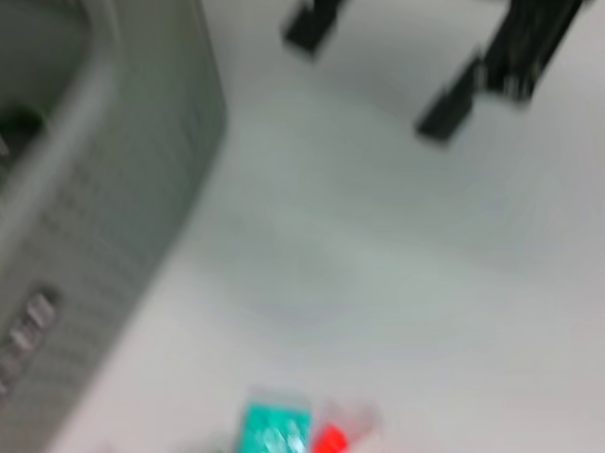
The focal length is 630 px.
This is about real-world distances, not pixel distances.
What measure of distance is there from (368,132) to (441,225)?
6.5 centimetres

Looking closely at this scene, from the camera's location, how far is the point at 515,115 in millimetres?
343

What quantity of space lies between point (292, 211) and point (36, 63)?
0.546 feet

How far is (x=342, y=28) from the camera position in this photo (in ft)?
1.188

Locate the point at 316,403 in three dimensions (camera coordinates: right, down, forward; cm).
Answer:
(0.7, 8.5, 30.2)

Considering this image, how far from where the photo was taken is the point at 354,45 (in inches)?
14.12

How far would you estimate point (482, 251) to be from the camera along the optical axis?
322 millimetres

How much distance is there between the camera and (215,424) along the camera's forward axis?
0.301m

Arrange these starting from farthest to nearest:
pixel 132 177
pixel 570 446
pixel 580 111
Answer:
pixel 580 111
pixel 570 446
pixel 132 177

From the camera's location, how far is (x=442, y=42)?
1.172 feet

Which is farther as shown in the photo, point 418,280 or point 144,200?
point 418,280

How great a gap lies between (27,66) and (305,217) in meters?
0.177

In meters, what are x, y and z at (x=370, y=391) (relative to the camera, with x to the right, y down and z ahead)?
(0.033, 0.080, 0.303)

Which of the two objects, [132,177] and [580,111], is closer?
[132,177]

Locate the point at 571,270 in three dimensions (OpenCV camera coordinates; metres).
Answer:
(0.134, 0.022, 0.317)

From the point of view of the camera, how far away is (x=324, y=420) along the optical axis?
300 millimetres

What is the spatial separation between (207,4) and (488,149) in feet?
0.593

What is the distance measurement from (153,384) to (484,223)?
0.608 ft

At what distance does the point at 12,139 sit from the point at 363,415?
9.13 inches

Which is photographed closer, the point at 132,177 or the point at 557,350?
the point at 132,177

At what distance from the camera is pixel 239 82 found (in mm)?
354

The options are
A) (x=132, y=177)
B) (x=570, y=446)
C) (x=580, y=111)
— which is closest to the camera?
(x=132, y=177)

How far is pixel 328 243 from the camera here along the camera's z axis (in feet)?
1.067
